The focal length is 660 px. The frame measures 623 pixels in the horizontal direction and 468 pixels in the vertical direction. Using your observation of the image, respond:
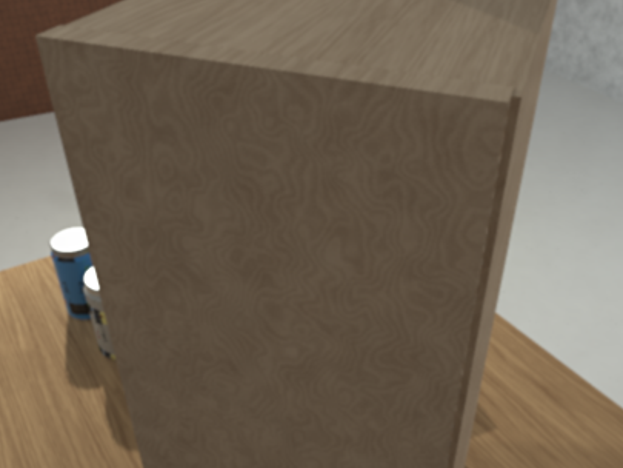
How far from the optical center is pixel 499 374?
1.06 m

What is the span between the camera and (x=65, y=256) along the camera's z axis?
1.11m

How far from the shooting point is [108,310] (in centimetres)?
35.6

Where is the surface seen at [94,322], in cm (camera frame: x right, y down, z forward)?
(-34.5, 14.2, 106.9)

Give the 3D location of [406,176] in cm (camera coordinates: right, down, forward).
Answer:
(3.6, -2.2, 24.9)

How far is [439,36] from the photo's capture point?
28.2 centimetres

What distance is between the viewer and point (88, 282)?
1039 mm

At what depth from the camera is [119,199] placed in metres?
0.31

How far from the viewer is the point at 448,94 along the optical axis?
0.23 m

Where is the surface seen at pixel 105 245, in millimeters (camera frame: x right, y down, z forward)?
(-101, 6, 329)

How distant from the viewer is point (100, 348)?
1104 mm

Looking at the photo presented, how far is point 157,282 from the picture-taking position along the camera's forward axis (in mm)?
330
